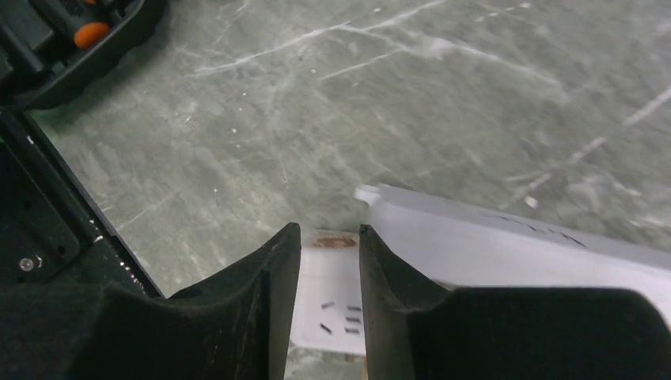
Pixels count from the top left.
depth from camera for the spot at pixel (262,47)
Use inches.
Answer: About 9.2 inches.
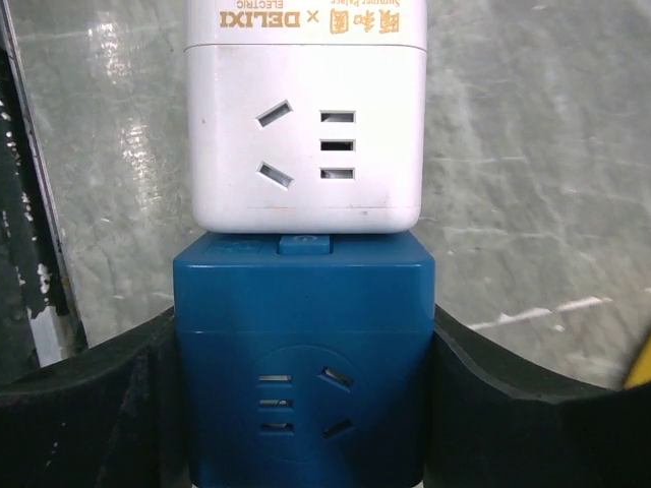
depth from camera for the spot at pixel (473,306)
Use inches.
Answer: About 7.3 inches.
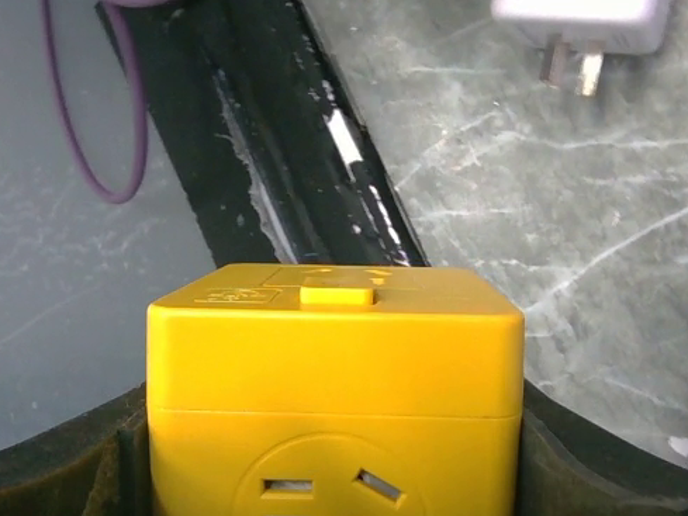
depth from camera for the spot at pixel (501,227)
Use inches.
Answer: About 11.3 inches.
